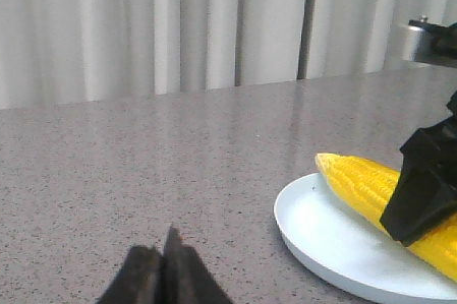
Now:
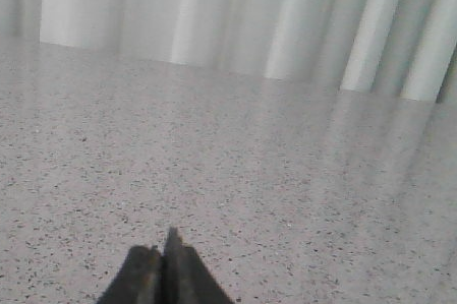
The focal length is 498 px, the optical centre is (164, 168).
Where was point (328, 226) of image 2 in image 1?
hidden
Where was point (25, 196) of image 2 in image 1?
out of view
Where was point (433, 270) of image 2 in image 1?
[232, 270]
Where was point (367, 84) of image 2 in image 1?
[177, 85]
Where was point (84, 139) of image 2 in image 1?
out of view
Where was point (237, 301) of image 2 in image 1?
out of view
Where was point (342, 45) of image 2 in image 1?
[146, 56]
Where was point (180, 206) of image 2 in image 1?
[24, 284]
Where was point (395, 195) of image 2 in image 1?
[203, 203]
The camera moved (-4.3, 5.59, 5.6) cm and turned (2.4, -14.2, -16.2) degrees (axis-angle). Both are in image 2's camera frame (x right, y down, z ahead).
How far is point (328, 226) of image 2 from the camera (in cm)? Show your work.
Match in image 1: hidden, so can't triangulate
Depth by eye ≈ 32.5 cm
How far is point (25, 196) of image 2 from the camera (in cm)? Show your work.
Match in image 1: out of view, so can't triangulate
Depth by eye ≈ 30.4 cm
